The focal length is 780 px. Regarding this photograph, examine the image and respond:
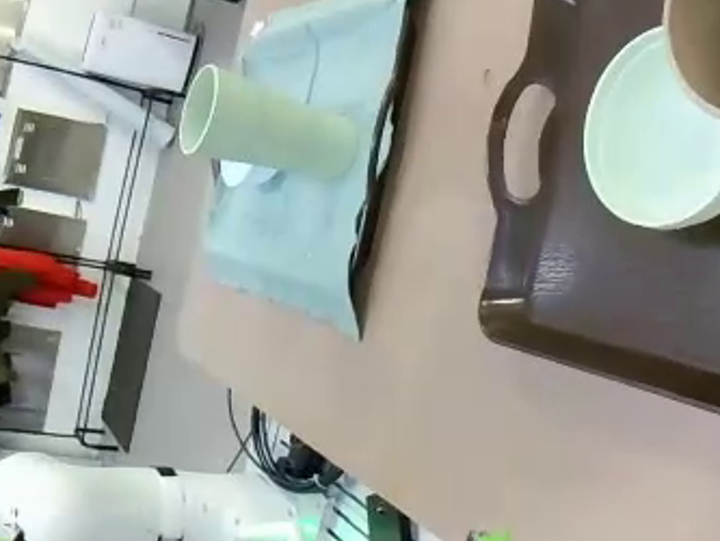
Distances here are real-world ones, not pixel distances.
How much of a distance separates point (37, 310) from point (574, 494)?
4.176m

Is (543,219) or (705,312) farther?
(543,219)

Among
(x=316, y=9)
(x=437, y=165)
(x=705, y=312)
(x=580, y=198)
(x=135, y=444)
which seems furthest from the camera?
(x=135, y=444)

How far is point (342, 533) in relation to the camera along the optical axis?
3.021 feet

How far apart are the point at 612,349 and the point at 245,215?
0.567 m

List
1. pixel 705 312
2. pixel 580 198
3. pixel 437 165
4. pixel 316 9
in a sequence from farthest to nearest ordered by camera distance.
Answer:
1. pixel 316 9
2. pixel 437 165
3. pixel 580 198
4. pixel 705 312

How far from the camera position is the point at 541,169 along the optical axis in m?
0.544

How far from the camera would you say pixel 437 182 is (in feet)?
2.147

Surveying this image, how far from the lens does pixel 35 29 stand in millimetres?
3906

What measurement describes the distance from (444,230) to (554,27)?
0.612 ft

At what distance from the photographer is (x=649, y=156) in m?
0.406

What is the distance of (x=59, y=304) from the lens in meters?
4.199

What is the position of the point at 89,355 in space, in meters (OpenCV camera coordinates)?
(-1.548, 0.485, 4.304)

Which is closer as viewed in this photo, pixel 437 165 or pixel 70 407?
pixel 437 165

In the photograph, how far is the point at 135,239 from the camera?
14.225ft

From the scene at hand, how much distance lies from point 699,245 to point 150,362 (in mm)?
3716

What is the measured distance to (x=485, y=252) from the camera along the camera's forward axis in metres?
0.588

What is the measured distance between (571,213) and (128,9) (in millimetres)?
4105

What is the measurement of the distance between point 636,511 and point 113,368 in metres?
4.230

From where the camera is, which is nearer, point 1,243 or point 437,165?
point 437,165

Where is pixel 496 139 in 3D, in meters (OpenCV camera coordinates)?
(0.097, -0.092, 0.545)

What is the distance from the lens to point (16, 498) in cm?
81.5

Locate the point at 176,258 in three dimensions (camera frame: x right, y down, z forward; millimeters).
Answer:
(-905, -64, 3811)
